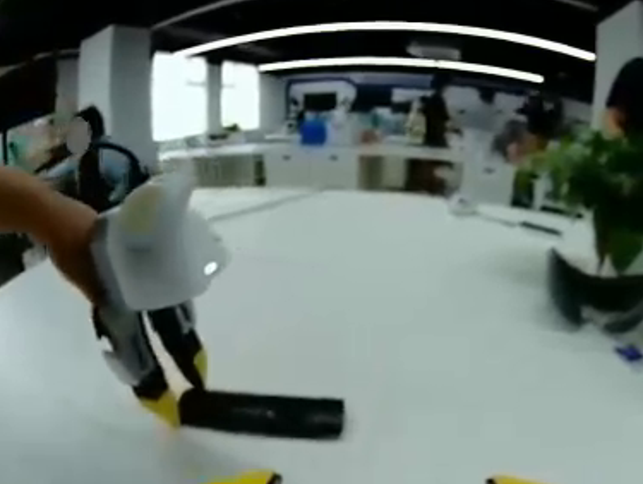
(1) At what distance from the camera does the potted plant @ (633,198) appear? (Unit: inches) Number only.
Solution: 13.6
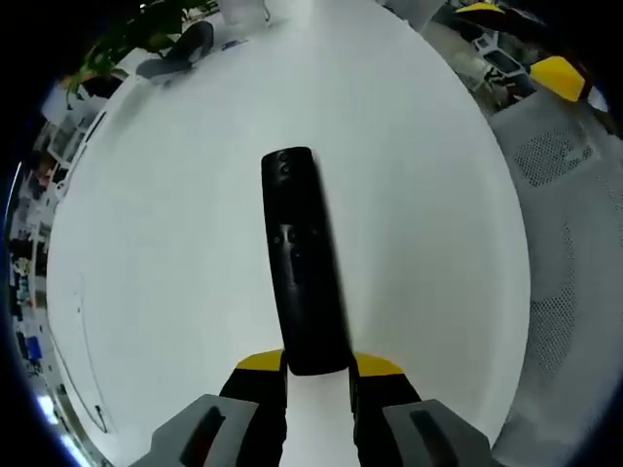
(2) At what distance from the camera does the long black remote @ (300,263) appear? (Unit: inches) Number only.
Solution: 4.5
